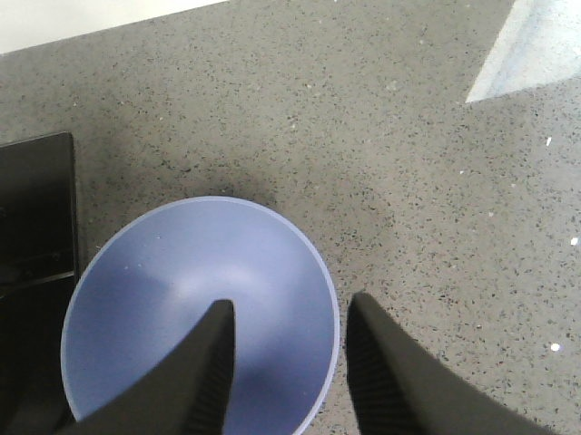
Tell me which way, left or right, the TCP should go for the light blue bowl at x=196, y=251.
The light blue bowl? left.
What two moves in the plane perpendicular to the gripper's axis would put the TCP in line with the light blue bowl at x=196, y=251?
The gripper should go 6.5 centimeters to the left and 6.3 centimeters down.
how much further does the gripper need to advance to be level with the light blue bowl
The light blue bowl is 17.6 centimeters ahead.
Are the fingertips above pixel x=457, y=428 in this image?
Yes.
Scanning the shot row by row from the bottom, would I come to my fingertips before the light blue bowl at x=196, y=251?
Yes.
